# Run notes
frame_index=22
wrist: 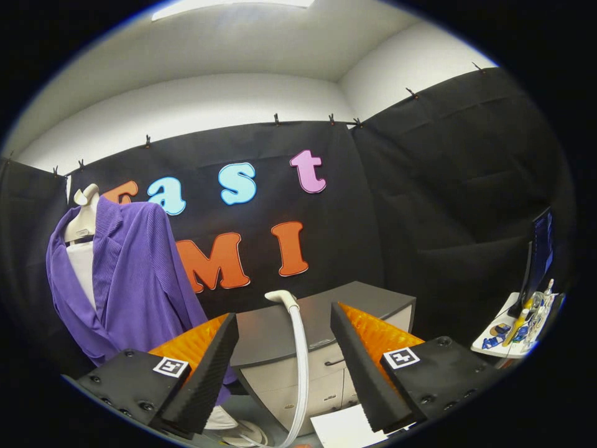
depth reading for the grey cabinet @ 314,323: 51.5 cm
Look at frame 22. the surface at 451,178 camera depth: 87.6 cm
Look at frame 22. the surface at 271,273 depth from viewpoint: 110.9 cm
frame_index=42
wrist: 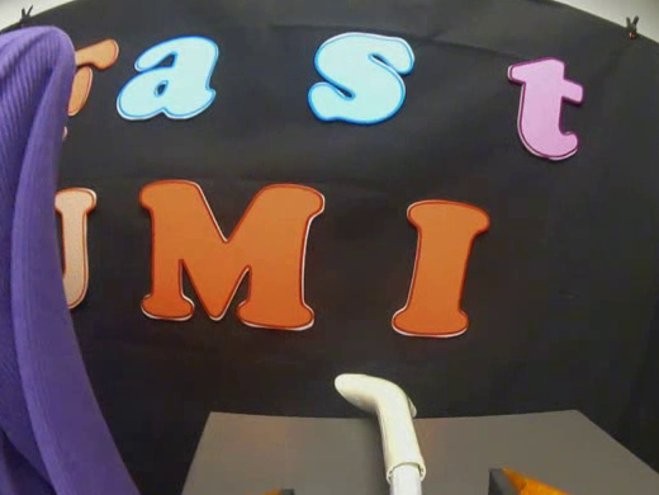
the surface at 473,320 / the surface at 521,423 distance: 42.6 cm
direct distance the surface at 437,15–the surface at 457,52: 14.1 cm
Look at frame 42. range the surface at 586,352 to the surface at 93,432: 108.3 cm
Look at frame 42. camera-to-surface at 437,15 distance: 87.9 cm
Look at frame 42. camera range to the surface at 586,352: 89.8 cm
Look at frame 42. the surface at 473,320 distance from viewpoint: 90.2 cm
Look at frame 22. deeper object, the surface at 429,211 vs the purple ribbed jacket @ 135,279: the surface at 429,211
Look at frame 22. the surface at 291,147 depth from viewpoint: 127.9 cm
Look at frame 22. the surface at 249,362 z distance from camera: 34.2 cm
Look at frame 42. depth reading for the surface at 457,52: 88.1 cm
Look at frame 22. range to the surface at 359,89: 146.4 cm
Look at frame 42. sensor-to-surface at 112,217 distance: 83.8 cm
